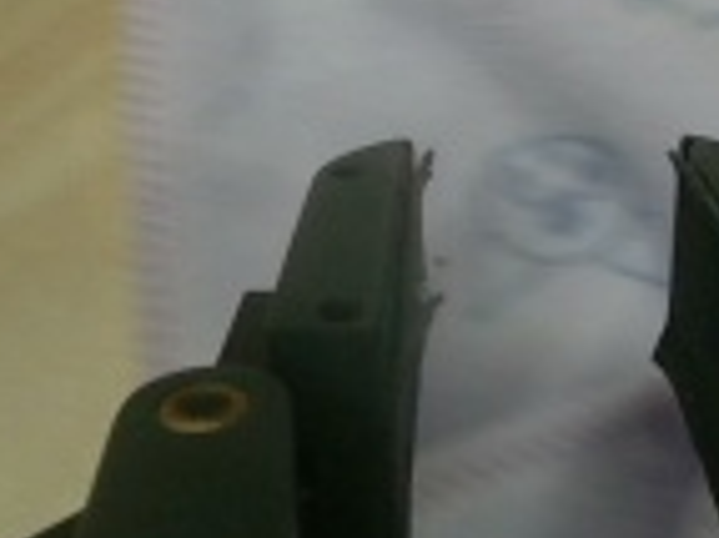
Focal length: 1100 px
* **range to the surface at column 263, row 183 (cm):** 12.7
* **depth to the surface at column 22, row 470 (cm):** 12.7
* **distance from camera to the surface at column 691, row 12 (cm):** 14.6
* **camera depth of the surface at column 495, row 113 (cm):** 14.2
* **the surface at column 404, row 32 distance from lens (cm):** 14.4
